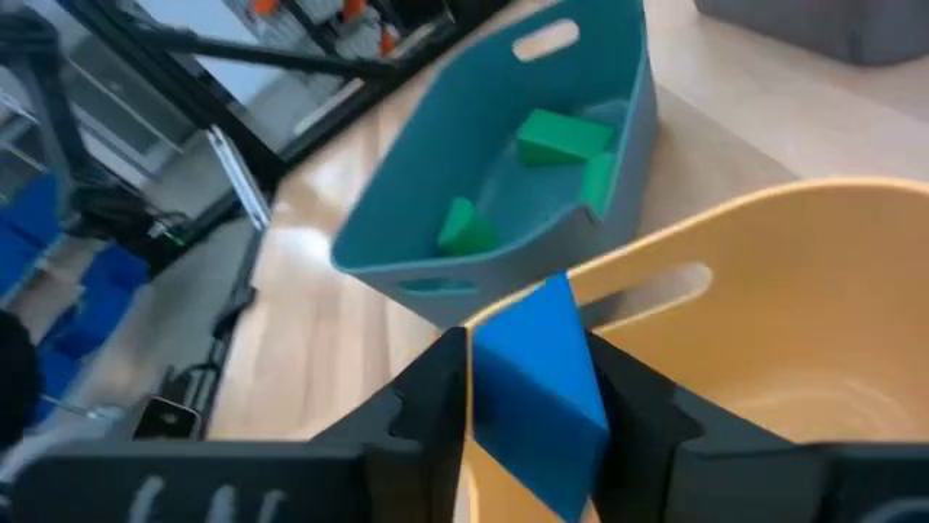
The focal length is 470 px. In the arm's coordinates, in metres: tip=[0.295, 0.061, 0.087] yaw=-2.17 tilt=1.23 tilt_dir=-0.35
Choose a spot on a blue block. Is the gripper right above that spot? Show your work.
Blue block: at (537, 390)
Going straight down, the gripper lands at: (656, 476)
Gap right in the picture ≈ 0.012 m, ignoring height (the point only appears left of the landing spot because of the viewpoint)
Gap up in the picture ≈ -0.022 m, ignoring height (the point only appears above the landing spot because of the viewpoint)
Picture right, in the arm's axes = (cos(yaw), sin(yaw)) = (cos(-2.17), sin(-2.17)) = (-0.564, -0.826)
Picture up, in the arm's axes = (-sin(yaw), cos(yaw)) = (0.826, -0.564)
Move = gap right * picture right + gap up * picture up = 0.012 * (-0.564, -0.826) + (-0.022) * (0.826, -0.564) = (-0.025, 0.002) m
Goal = tip + move = (0.295, 0.061) + (-0.025, 0.002) = (0.270, 0.063) m
Distance to move = sqrt((-0.025)^2 + 0.002^2) = 0.025 m
Lined up (within 0.02 m)? 0.025 >= 0.02, so no
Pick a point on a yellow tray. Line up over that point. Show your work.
Yellow tray: at (770, 276)
Going straight down, the gripper lands at: (656, 476)
Gap right in the picture ≈ 0.058 m
Gap up in the picture ≈ 0.031 m
Picture right, in the arm's axes = (cos(yaw), sin(yaw)) = (cos(-2.17), sin(-2.17)) = (-0.564, -0.826)
Picture up, in the arm's axes = (-sin(yaw), cos(yaw)) = (0.826, -0.564)
Move = gap right * picture right + gap up * picture up = 0.058 * (-0.564, -0.826) + 0.031 * (0.826, -0.564) = (-0.007, -0.065) m
Goal = tip + move = (0.295, 0.061) + (-0.007, -0.065) = (0.288, -0.004) m
Distance to move = sqrt((-0.007)^2 + (-0.065)^2) = 0.065 m
Lined up before moving (within 0.02 m)? 0.065 >= 0.02, so no
